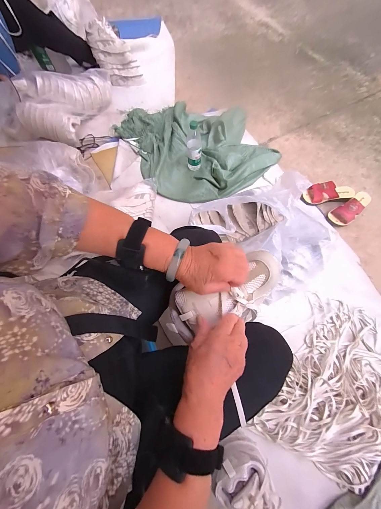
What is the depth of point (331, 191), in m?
0.900
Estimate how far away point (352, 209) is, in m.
0.862
